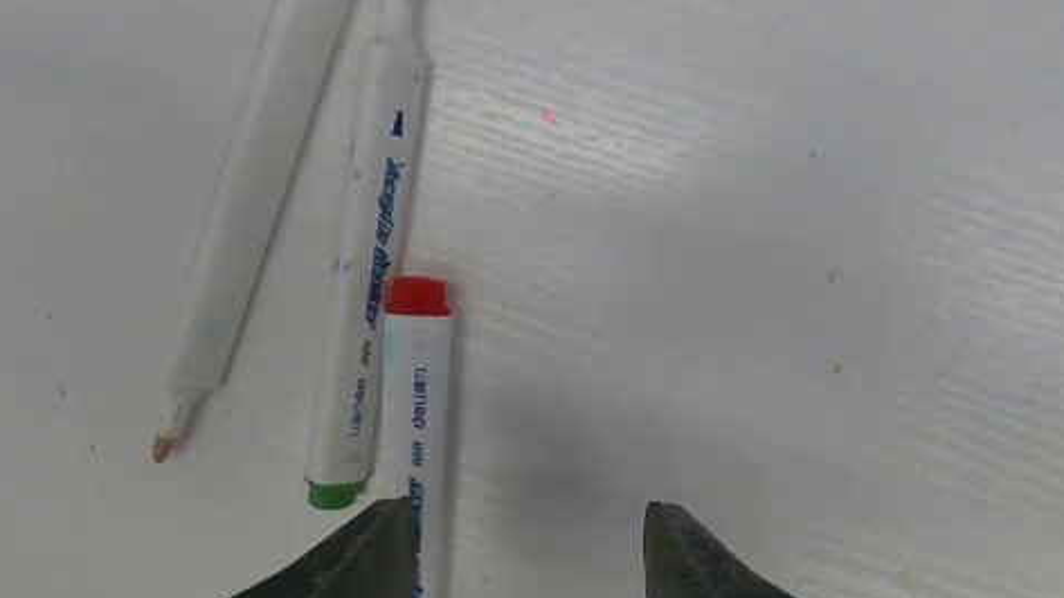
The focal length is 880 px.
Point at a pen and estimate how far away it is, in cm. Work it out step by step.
Position in the image: (302, 21)
Endpoints: (214, 189), (278, 210)
Span in the image = √((278 − 214)² + (210 − 189)²) = 67 px
True span ≈ 1.3 cm
Distance from the camera = focal length × true span ÷ span in the image = 880 × 1.3 ÷ 67 = 17.1 cm
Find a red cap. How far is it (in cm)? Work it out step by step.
Position in the image: (412, 295)
Endpoints: (388, 296), (448, 296)
Span in the image = 448 − 388 = 60 px
True span ≈ 1.2 cm
Distance from the camera = focal length × true span ÷ span in the image = 880 × 1.2 ÷ 60 = 17.6 cm
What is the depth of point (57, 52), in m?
0.18
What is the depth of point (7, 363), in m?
0.20
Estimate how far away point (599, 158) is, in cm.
16.8
